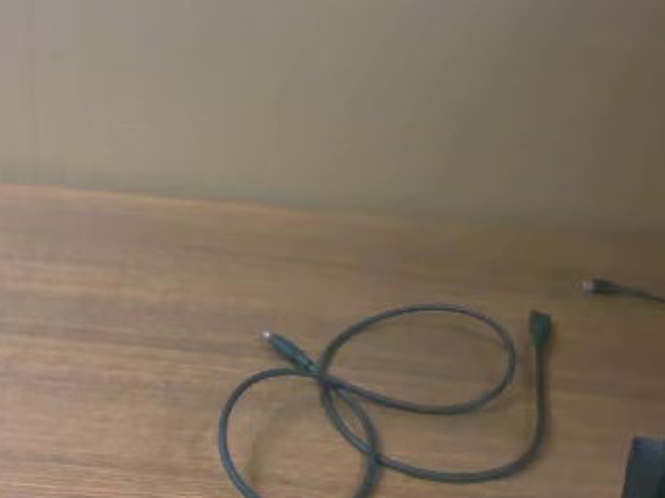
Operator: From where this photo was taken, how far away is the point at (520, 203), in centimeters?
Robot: 65.8 centimeters.
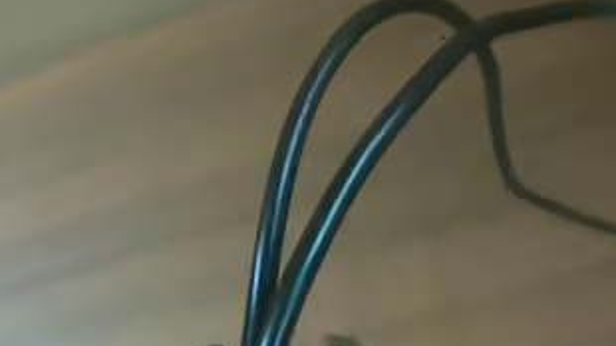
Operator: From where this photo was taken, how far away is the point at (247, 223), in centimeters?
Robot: 46.7 centimeters.
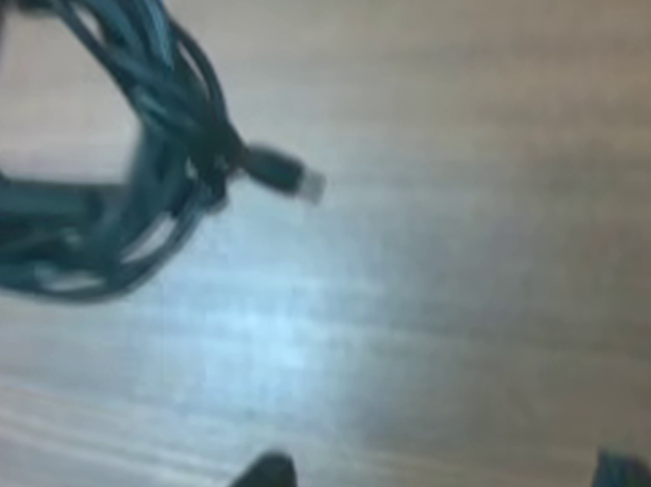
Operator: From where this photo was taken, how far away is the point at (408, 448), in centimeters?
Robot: 33.9 centimeters.
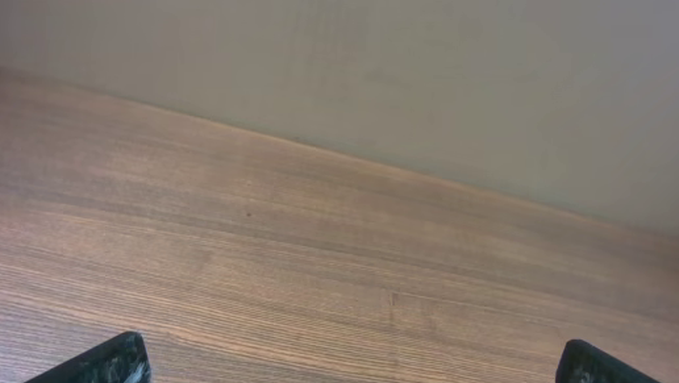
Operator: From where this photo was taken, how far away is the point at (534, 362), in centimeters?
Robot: 34.9 centimeters.
